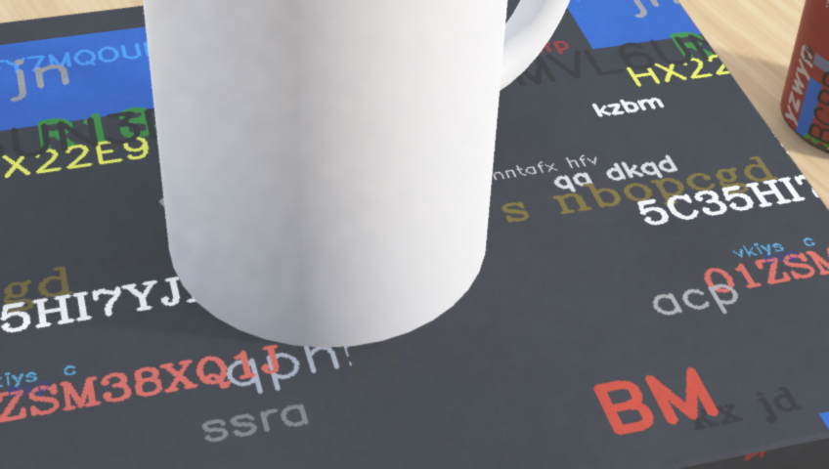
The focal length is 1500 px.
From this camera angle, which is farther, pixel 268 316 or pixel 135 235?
pixel 135 235

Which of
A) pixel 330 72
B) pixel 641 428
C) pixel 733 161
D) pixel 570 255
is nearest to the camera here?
pixel 330 72

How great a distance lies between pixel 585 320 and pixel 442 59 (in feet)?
0.24

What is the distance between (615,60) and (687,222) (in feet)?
0.20

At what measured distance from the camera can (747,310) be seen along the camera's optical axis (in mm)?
315

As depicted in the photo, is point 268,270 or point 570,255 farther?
point 570,255

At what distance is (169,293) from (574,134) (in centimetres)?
10.6

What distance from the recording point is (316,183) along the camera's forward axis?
27.4cm

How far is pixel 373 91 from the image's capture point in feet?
0.86

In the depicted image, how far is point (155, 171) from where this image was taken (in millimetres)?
342

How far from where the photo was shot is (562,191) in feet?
1.12

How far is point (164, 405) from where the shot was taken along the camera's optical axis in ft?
0.95

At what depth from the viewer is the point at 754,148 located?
356 mm

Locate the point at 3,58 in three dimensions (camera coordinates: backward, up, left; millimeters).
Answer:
(-373, 44, 102)

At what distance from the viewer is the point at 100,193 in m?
0.34

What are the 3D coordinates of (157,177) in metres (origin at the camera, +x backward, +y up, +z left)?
(-0.341, 0.013, 0.058)

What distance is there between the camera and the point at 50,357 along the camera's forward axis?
0.980 ft

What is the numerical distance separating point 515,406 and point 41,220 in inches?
4.48

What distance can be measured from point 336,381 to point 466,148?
53 millimetres

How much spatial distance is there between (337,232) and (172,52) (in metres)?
0.04

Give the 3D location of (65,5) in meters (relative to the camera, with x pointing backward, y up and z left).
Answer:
(-0.628, 0.096, 0.146)

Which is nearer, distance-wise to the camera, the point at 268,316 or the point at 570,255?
the point at 268,316

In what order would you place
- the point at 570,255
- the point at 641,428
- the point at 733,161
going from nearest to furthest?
the point at 641,428 < the point at 570,255 < the point at 733,161
